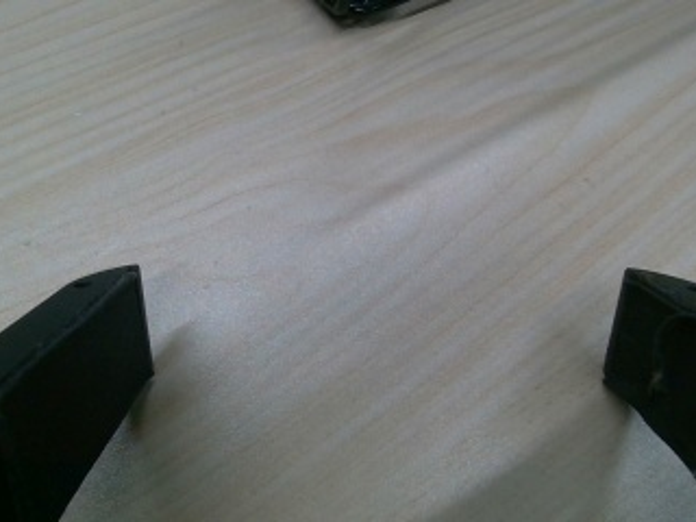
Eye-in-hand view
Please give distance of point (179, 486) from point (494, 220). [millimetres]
91 mm

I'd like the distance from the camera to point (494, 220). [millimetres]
116 mm

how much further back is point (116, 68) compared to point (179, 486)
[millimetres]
46 mm

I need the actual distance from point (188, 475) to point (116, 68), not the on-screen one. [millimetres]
115 mm

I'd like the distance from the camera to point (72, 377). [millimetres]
64 mm

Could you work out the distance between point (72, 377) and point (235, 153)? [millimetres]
75 mm

